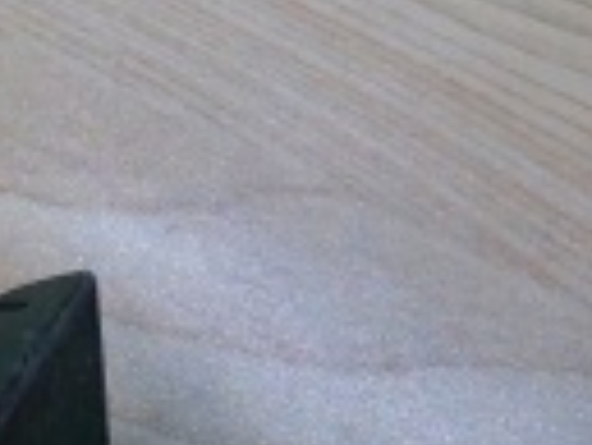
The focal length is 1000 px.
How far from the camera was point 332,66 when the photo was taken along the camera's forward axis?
138mm

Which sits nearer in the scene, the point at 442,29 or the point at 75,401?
the point at 75,401

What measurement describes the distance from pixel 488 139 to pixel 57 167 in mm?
56

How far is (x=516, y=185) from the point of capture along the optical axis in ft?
0.41

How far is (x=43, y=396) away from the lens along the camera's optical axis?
77 millimetres

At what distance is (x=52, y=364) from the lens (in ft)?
0.26

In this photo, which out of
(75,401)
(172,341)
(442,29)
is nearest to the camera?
(75,401)

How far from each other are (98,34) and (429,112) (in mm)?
47

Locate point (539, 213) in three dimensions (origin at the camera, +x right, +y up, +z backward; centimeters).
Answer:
(3.0, 0.1, -12.4)

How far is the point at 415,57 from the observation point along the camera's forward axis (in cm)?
13.8

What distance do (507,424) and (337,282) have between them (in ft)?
0.09

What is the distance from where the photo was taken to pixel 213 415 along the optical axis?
11.1 cm

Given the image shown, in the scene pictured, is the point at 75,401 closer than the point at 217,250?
Yes

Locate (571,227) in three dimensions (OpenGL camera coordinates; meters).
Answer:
(0.034, -0.001, -0.123)

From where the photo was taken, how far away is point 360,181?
0.13m

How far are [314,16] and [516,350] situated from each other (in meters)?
0.06

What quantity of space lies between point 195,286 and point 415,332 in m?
0.03

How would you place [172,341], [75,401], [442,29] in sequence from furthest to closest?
[442,29] > [172,341] > [75,401]

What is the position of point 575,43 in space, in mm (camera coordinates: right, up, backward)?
(39, 24, -139)

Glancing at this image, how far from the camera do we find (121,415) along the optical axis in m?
0.11

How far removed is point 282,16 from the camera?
143mm

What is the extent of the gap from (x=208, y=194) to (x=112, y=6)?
0.117 feet
